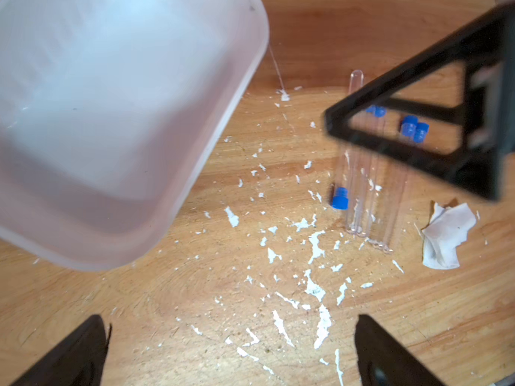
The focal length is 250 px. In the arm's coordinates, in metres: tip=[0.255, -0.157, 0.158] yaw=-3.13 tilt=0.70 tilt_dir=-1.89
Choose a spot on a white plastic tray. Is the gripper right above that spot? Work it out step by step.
White plastic tray: at (63, 120)
Where the gripper would land: (190, 274)
Gap right in the picture ≈ -0.112 m
Gap up in the picture ≈ 0.123 m
Picture right, in the arm's axes = (cos(yaw), sin(yaw)) = (cos(-3.13), sin(-3.13)) = (-1.000, -0.012)
Picture up, in the arm's axes = (-sin(yaw), cos(yaw)) = (0.012, -1.000)
Move = gap right × picture right + gap up × picture up = -0.112 × (-1.000, -0.012) + 0.123 × (0.012, -1.000) = (0.113, -0.122) m
Goal = tip + move = (0.255, -0.157) + (0.113, -0.122) = (0.368, -0.279) m
Distance to move = √(0.113² + (-0.122)²) = 0.166 m
Lined up (within 0.02 m)? 0.166 ≥ 0.02, so no
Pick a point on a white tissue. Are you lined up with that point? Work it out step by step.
White tissue: at (451, 221)
Where the gripper would land: (190, 274)
Gap right in the picture ≈ 0.305 m
Gap up in the picture ≈ 0.046 m
Picture right, in the arm's axes = (cos(yaw), sin(yaw)) = (cos(-3.13), sin(-3.13)) = (-1.000, -0.012)
Picture up, in the arm's axes = (-sin(yaw), cos(yaw)) = (0.012, -1.000)
Move = gap right × picture right + gap up × picture up = 0.305 × (-1.000, -0.012) + 0.046 × (0.012, -1.000) = (-0.304, -0.050) m
Goal = tip + move = (0.255, -0.157) + (-0.304, -0.050) = (-0.049, -0.207) m
Distance to move = √((-0.304)² + (-0.050)²) = 0.308 m
Lined up (within 0.02 m)? 0.308 ≥ 0.02, so no
